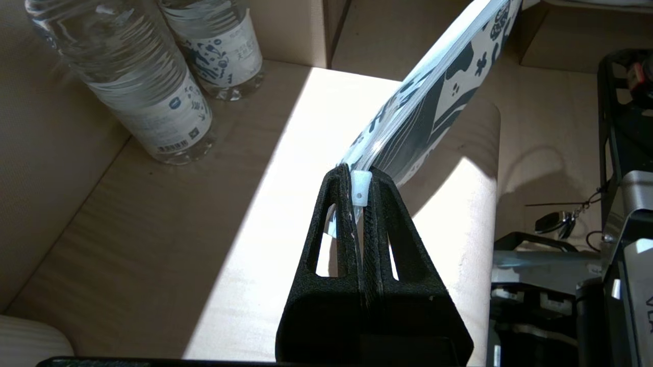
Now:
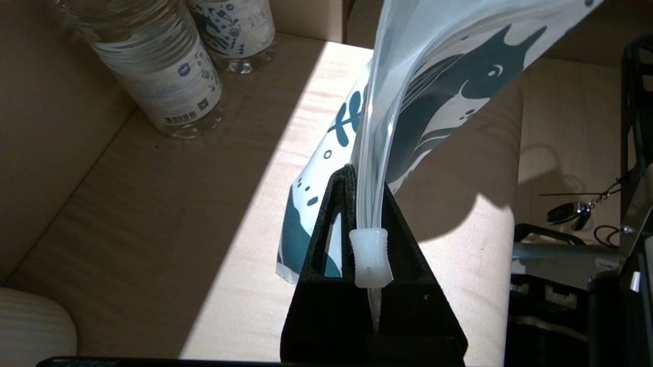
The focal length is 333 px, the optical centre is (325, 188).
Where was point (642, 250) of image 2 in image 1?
[621, 257]
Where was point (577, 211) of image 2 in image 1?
[563, 220]
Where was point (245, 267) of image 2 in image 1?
[236, 288]
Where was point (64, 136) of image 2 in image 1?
[62, 168]
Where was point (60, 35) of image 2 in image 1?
[59, 75]
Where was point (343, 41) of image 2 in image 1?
[327, 66]
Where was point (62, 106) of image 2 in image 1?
[60, 139]
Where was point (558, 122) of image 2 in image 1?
[548, 129]
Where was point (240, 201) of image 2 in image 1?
[230, 224]
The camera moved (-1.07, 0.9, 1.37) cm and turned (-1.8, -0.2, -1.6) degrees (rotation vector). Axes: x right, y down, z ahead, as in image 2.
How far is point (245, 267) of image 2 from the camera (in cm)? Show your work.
In image 1: (236, 288)
Lens distortion: small
With the camera's turn undone = (236, 288) rotated by (1.8, 0.2, 1.6) degrees = (235, 274)
Shift in x = 235 - 245 = -10 px
Pixels from centre = 235 - 325 = -90 px
Depth = (focal length * move right - pixels from centre * move ahead) / shift = (333 * (-1.07) - (-90) * 1.37) / (-10) = (-356.31 - (-123.3)) / (-10) = -233.01 / (-10) = 23.3 cm
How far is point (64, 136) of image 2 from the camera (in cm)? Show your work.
In image 1: (62, 168)
Lens distortion: small
With the camera's turn undone = (62, 168) rotated by (1.8, 0.2, 1.6) degrees = (64, 150)
Shift in y = 150 - 136 = 14 px
Pixels from centre = 150 - 188 = -38 px
Depth = (focal length * move down - pixels from centre * move ahead) / shift = (333 * 0.9 - (-38) * 1.37) / 14 = (299.7 - (-52.06)) / 14 = 351.76 / 14 = 25.1 cm
